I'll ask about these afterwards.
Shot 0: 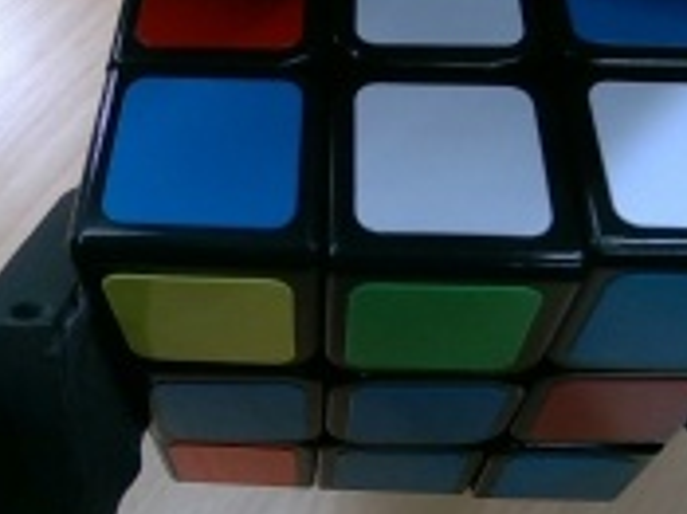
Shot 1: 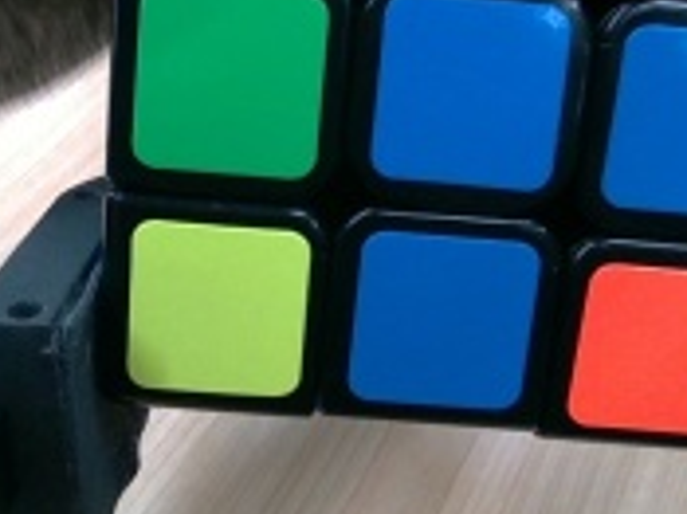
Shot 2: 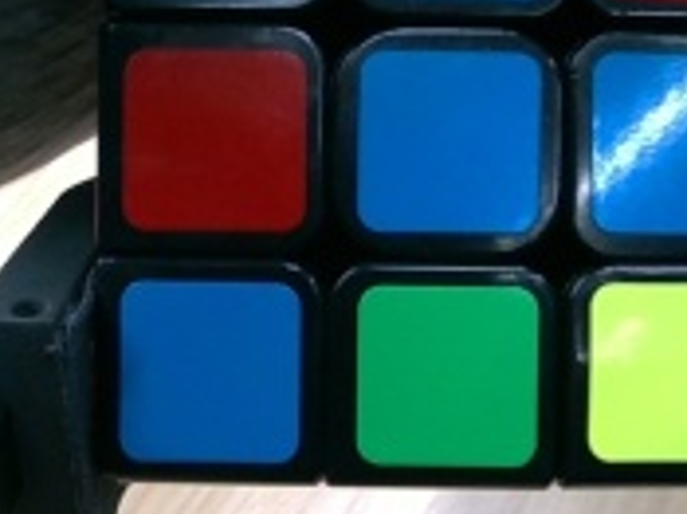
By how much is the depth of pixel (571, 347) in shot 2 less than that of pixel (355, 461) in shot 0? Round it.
2 centimeters

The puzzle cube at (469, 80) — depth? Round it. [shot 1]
8 centimeters

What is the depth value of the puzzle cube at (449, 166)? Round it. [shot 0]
7 centimeters

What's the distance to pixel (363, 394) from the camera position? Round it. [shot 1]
8 centimeters

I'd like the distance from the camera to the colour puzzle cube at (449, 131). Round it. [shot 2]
8 centimeters

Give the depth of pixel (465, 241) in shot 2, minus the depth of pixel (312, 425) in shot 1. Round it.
-14 centimeters

